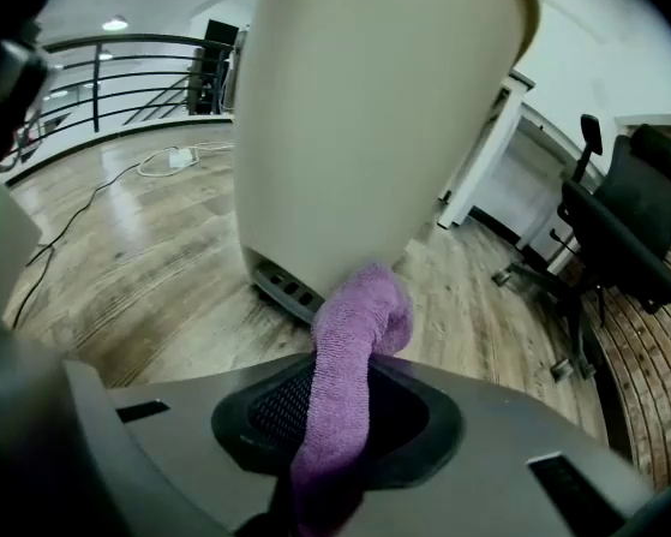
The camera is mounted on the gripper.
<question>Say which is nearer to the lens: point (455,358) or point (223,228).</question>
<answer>Point (455,358).</answer>
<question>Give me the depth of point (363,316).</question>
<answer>~3.8in.</answer>
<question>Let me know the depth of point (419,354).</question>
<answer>~10.2in.</answer>
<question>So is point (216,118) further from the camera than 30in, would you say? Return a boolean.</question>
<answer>True</answer>
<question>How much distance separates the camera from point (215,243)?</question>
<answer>~12.4in.</answer>
